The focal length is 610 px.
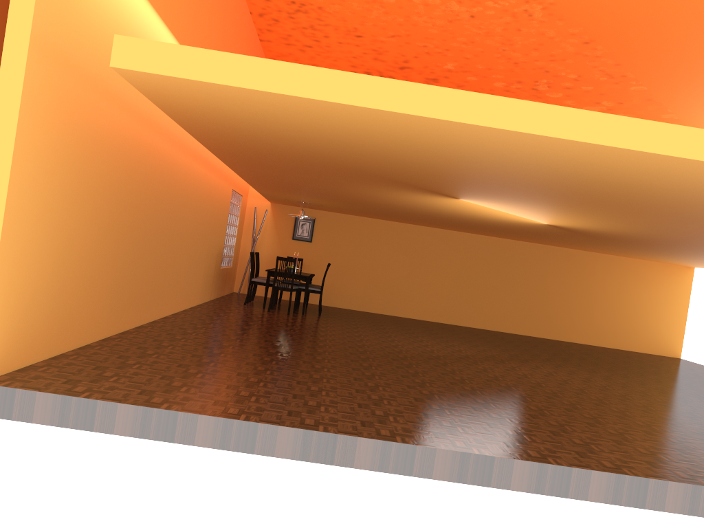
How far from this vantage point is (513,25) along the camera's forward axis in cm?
781

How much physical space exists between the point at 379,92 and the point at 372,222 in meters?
8.01

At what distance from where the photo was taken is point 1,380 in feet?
10.7

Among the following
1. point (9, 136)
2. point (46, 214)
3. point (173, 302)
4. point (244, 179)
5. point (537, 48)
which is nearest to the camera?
point (9, 136)

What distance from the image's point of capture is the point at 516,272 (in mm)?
11283

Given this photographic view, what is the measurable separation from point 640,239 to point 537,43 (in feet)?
9.72

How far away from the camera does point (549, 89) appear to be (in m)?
10.1

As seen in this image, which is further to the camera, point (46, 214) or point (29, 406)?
point (46, 214)

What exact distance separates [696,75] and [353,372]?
274 inches

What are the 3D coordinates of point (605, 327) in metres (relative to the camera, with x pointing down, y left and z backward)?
(1.18, -4.71, -11.34)

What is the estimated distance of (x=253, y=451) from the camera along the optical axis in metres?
3.19

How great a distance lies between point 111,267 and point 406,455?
2.84 meters

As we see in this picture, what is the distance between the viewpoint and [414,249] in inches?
442

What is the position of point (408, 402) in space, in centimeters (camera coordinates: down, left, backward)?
(95, -39, -420)

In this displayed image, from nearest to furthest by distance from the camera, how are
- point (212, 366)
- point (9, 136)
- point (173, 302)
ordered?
point (9, 136) < point (212, 366) < point (173, 302)

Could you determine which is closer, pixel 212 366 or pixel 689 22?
pixel 212 366

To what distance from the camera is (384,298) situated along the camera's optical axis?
1121 centimetres

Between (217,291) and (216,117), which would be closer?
(216,117)

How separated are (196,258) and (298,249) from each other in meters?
3.58

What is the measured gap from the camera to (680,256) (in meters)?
9.44

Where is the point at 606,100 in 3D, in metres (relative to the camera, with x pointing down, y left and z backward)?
(-2.75, -4.26, -10.22)

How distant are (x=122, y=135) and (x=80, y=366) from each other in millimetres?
1775

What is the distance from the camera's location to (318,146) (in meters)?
4.57
